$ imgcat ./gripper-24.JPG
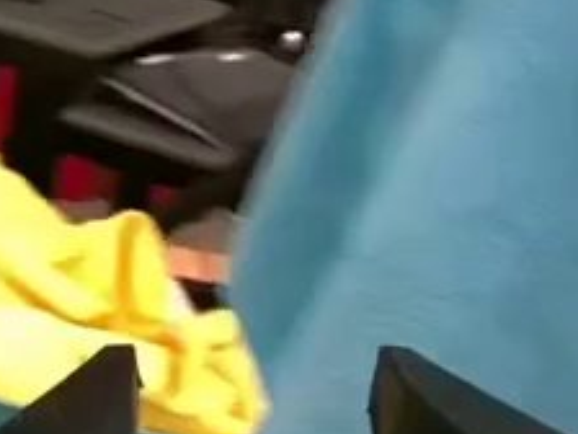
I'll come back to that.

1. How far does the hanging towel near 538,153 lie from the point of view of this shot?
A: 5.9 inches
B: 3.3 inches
A
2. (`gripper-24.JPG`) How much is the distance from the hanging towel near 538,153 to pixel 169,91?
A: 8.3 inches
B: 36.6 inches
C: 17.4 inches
B
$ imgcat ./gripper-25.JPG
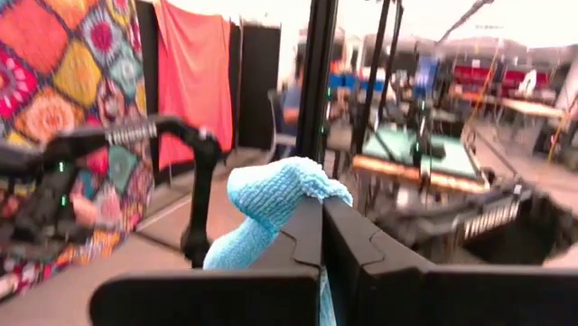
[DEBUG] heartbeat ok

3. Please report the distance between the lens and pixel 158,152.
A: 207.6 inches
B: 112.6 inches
B
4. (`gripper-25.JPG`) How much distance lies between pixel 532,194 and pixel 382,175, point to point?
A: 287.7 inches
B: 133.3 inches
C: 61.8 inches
C
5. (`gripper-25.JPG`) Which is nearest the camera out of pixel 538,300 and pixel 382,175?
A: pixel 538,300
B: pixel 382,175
A
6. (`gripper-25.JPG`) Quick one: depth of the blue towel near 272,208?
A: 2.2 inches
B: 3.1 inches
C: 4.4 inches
C
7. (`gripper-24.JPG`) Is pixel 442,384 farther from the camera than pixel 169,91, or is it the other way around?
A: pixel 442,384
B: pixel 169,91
B
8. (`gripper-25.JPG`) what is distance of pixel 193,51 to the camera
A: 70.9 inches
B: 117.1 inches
B
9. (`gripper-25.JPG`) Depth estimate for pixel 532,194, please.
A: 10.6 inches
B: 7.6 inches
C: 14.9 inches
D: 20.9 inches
C
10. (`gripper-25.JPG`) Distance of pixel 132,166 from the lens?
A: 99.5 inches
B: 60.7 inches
A
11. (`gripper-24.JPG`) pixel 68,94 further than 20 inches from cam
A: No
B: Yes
B
